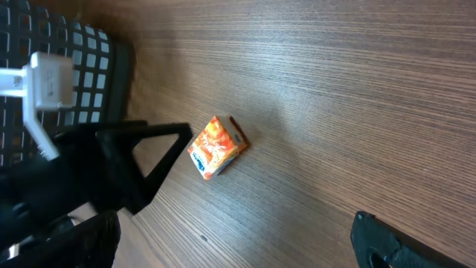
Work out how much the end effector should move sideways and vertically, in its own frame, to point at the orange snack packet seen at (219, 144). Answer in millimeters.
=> Left by 22 mm; down by 63 mm
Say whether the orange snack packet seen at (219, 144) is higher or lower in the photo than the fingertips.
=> Higher
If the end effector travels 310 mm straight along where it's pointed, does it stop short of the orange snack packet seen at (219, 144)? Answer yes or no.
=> No
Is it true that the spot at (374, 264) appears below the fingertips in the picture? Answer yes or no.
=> Yes
